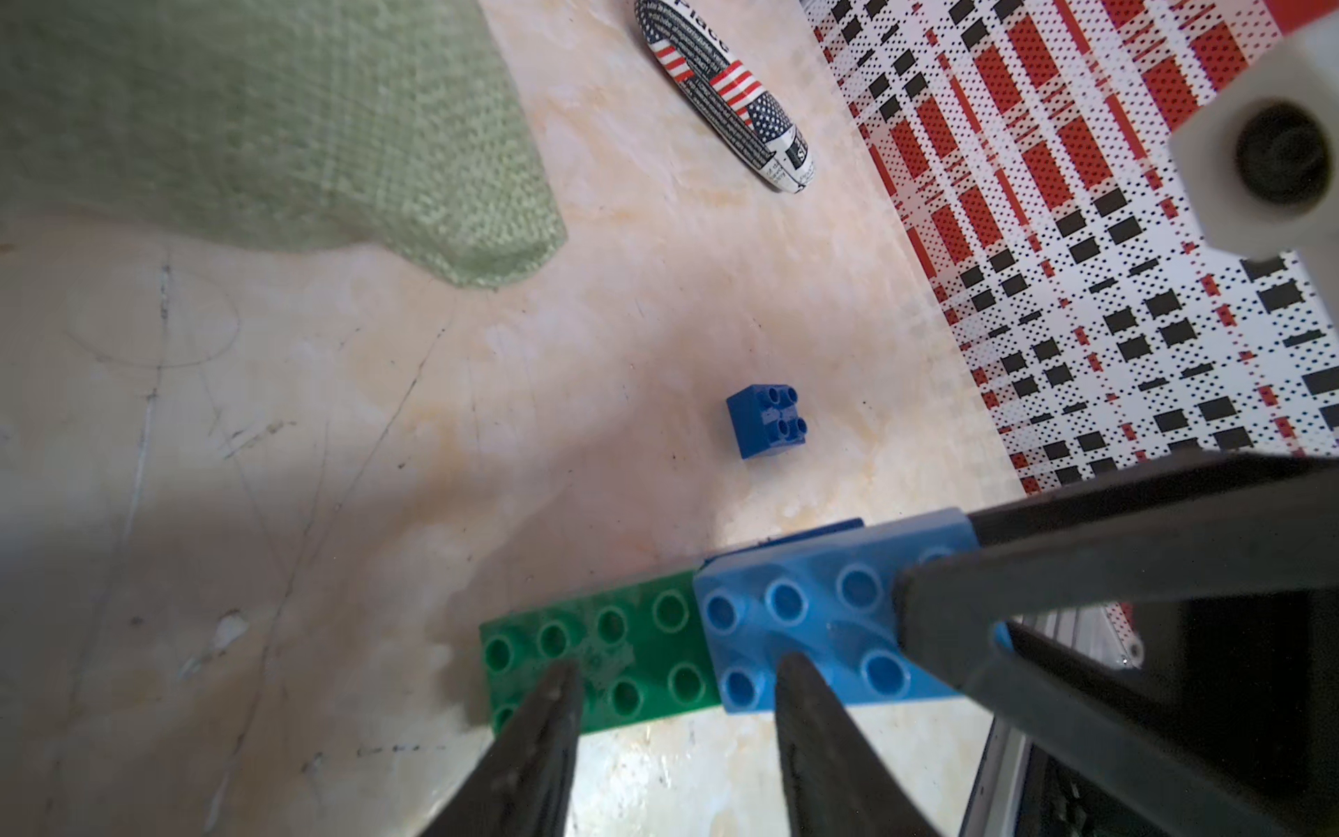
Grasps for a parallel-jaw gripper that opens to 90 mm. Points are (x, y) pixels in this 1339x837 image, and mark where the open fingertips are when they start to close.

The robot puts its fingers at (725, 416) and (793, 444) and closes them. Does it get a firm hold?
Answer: Yes

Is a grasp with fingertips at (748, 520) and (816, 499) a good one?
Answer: No

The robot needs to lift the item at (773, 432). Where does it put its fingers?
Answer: [[731, 357], [774, 494]]

